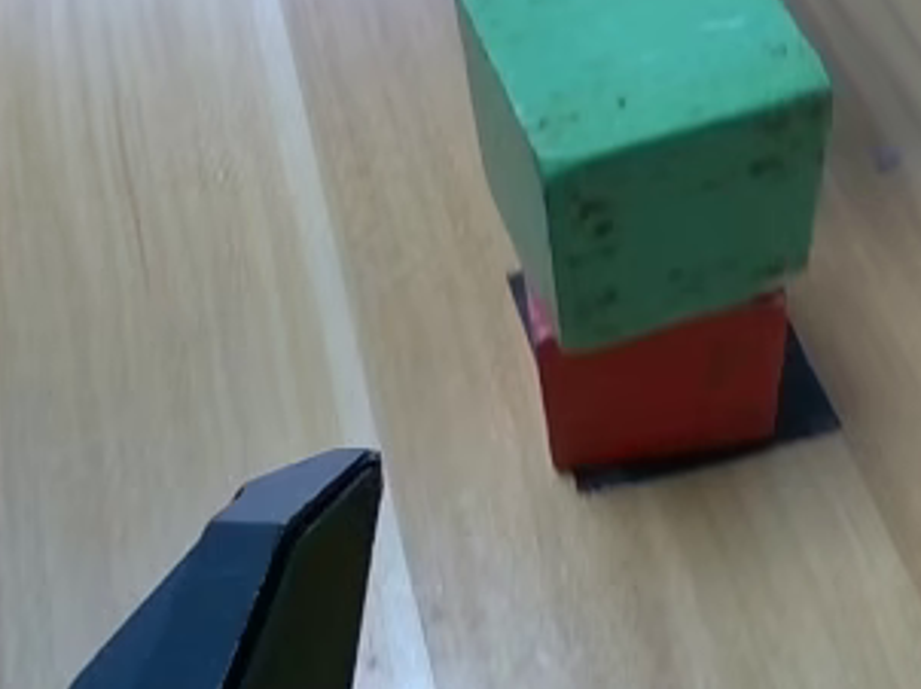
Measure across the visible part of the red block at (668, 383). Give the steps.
Physical size ~ 4.2 cm
Edge pixels: (539, 377), (780, 389)
Apparent size = sqrt((780 - 539)**2 + (389 - 377)**2) = 241 px
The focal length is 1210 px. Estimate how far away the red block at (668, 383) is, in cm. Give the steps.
Distance from the camera = focal length * physical size / apparent size = 1210 * 4.2 / 241 = 21.1 cm
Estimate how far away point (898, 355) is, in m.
0.226
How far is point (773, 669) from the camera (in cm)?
19.4
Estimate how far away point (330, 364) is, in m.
0.232
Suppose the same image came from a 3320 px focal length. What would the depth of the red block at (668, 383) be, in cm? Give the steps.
Distance from the camera = focal length * physical size / apparent size = 3320 * 4.2 / 241 = 57.9 cm
